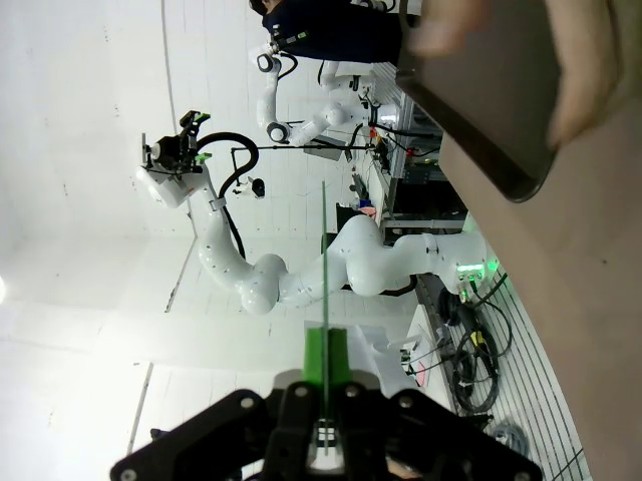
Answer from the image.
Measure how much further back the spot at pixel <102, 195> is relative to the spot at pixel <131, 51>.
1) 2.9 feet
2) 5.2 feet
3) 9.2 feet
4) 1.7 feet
1)
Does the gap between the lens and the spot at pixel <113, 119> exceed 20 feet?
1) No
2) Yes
1)
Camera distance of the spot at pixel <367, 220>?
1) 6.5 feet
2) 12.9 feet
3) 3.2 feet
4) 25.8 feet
3)
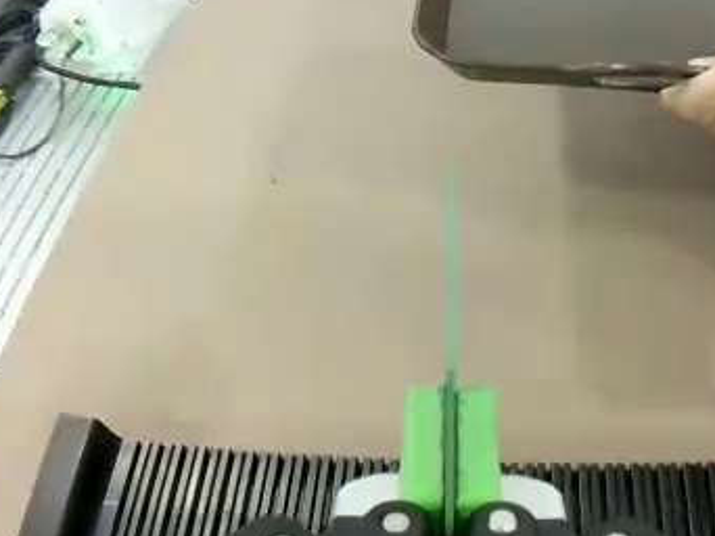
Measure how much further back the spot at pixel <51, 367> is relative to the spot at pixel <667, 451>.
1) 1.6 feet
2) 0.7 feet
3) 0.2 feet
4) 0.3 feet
4)
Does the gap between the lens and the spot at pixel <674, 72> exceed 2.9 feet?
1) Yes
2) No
2)
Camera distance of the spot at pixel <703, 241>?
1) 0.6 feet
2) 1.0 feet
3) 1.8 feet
3)
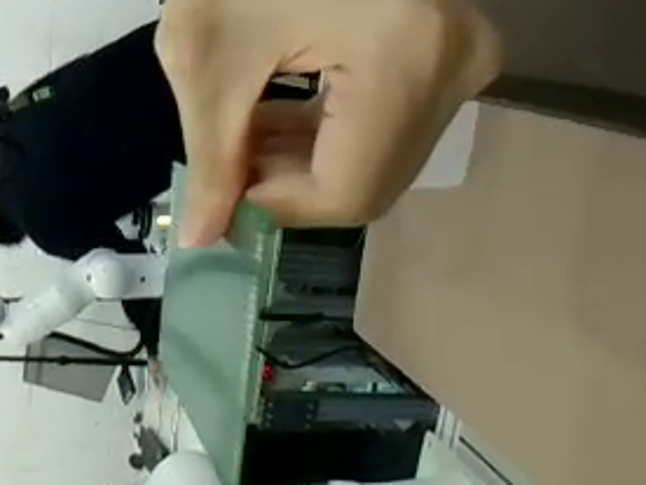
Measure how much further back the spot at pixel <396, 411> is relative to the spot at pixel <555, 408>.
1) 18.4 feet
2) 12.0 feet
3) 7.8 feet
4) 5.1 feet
4)
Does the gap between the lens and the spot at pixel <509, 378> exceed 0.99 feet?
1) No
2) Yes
2)
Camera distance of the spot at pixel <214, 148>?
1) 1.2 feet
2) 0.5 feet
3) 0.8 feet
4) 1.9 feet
3)
